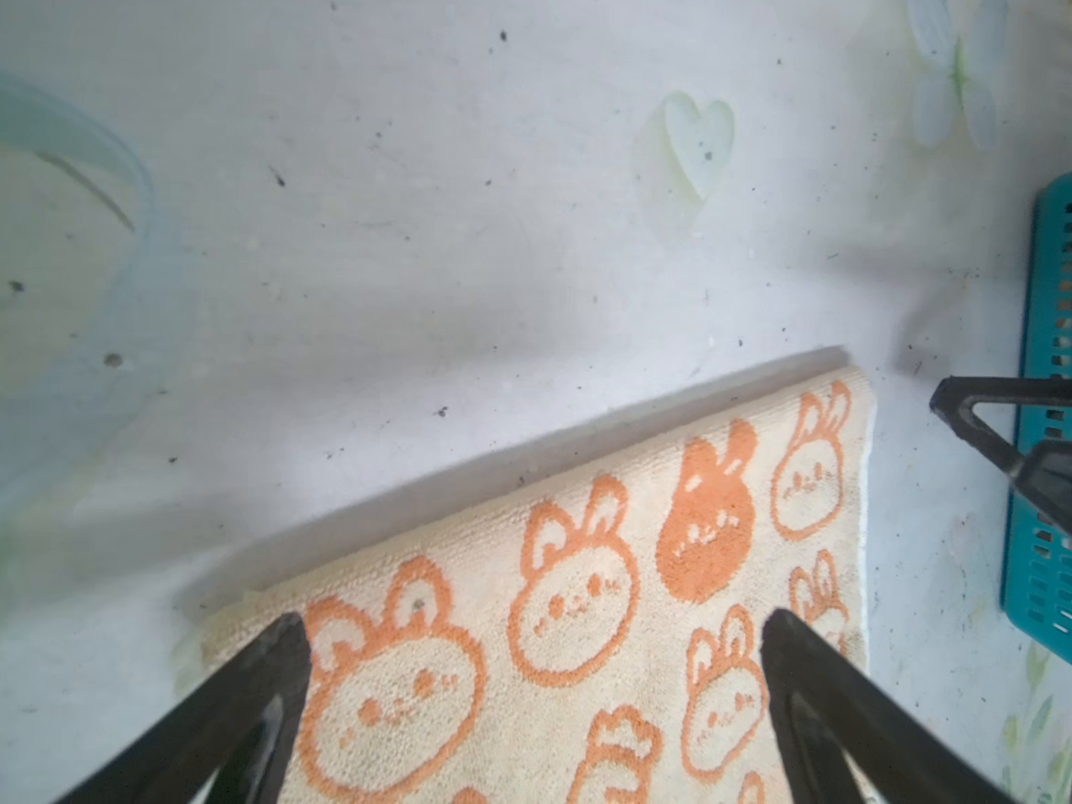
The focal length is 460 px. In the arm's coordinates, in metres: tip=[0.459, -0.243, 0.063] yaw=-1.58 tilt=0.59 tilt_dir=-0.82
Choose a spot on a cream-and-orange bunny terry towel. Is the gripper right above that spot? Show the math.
Cream-and-orange bunny terry towel: pixel (534, 642)
Where the gripper would land: (467, 556)
Offset right in the image: about 0.023 m
Offset up in the image: about -0.034 m
Image right, in the arm's axes = (cos(yaw), sin(yaw)) = (cos(-1.58), sin(-1.58)) = (-0.009, -1.000)
Image up, in the arm's axes = (-sin(yaw), cos(yaw)) = (1.000, -0.009)
Move = offset right * image right + offset up * image up = 0.023 * (-0.009, -1.000) + (-0.034) * (1.000, -0.009) = (-0.034, -0.023) m
Target = tip + move = (0.459, -0.243) + (-0.034, -0.023) = (0.425, -0.266) m
Length of the move = sqrt((-0.034)^2 + (-0.023)^2) = 0.041 m
Lined up (within 0.02 m)? 0.041 >= 0.02, so no
